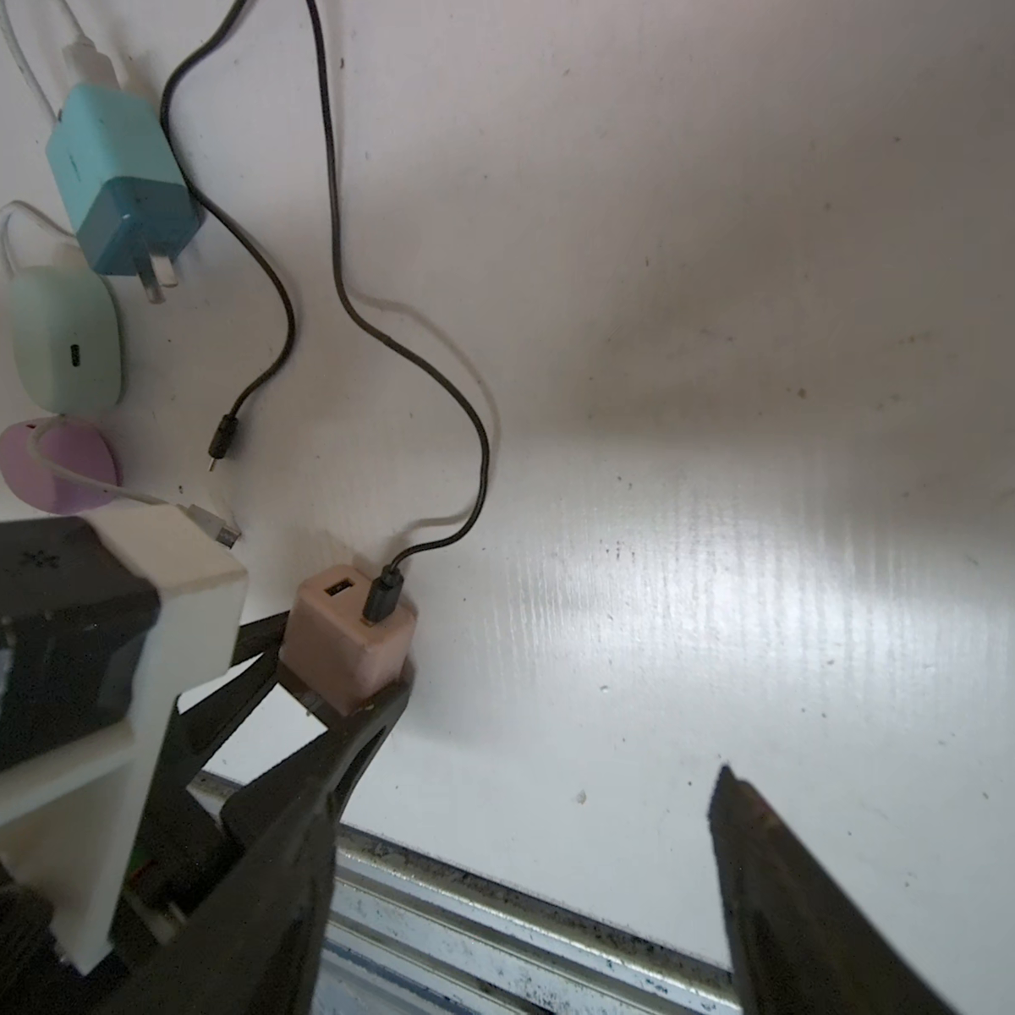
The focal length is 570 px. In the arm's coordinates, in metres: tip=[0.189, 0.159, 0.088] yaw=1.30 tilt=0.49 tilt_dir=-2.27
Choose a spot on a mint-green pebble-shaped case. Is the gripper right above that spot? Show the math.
Mint-green pebble-shaped case: pixel (68, 352)
Spot straight below the gripper: (647, 605)
Offset right in the image: about -0.246 m
Offset up in the image: about 0.064 m
Image right, in the arm's axes = (cos(yaw), sin(yaw)) = (cos(1.30), sin(1.30)) = (0.267, 0.964)
Image up, in the arm's axes = (-sin(yaw), cos(yaw)) = (-0.964, 0.267)
Move = offset right * image right + offset up * image up = -0.246 * (0.267, 0.964) + 0.064 * (-0.964, 0.267) = (-0.127, -0.220) m
New position = tip + move = (0.189, 0.159) + (-0.127, -0.220) = (0.062, -0.061) m
Distance to move = sqrt((-0.127)^2 + (-0.220)^2) = 0.254 m
Lined up (within 0.02 m)? 0.254 >= 0.02, so no
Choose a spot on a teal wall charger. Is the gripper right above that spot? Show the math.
Teal wall charger: pixel (121, 184)
Spot straight below the gripper: (647, 605)
Offset right in the image: about -0.182 m
Offset up in the image: about 0.118 m
Image right, in the arm's axes = (cos(yaw), sin(yaw)) = (cos(1.30), sin(1.30)) = (0.267, 0.964)
Image up, in the arm's axes = (-sin(yaw), cos(yaw)) = (-0.964, 0.267)
Move = offset right * image right + offset up * image up = -0.182 * (0.267, 0.964) + 0.118 * (-0.964, 0.267) = (-0.162, -0.144) m
New position = tip + move = (0.189, 0.159) + (-0.162, -0.144) = (0.027, 0.015) m
Distance to move = sqrt((-0.162)^2 + (-0.144)^2) = 0.217 m
Lined up (within 0.02 m)? 0.217 >= 0.02, so no
